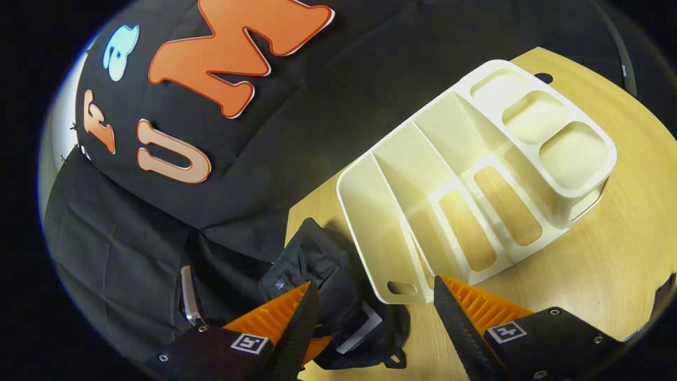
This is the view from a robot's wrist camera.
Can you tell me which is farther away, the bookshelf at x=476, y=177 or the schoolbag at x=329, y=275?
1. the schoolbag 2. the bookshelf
1. the schoolbag
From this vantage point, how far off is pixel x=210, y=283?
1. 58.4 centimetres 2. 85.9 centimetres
2. 85.9 centimetres
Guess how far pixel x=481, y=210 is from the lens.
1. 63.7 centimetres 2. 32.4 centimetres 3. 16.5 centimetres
2. 32.4 centimetres
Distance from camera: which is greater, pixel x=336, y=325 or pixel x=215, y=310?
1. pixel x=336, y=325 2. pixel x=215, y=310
2. pixel x=215, y=310
